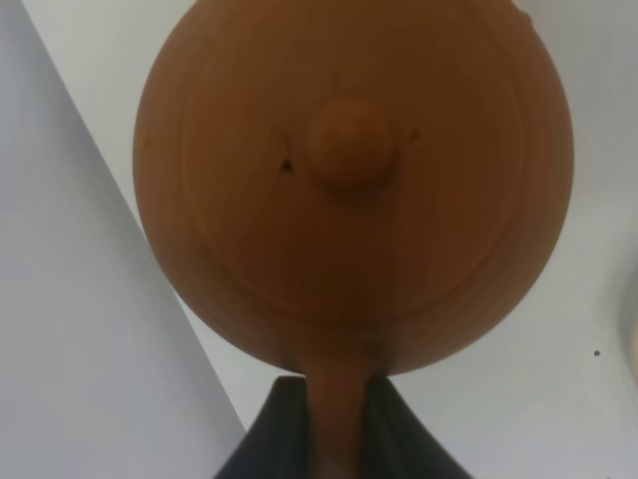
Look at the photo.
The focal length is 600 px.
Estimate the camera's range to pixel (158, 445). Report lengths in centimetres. Roughly 32.4 centimetres.
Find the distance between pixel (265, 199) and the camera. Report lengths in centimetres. Roughly 11.3 centimetres.
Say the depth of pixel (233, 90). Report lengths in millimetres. Roughly 111 millimetres.
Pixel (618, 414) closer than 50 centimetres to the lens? Yes.
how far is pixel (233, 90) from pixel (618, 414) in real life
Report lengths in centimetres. Roughly 18.4 centimetres.
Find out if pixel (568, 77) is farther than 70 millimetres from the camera Yes.
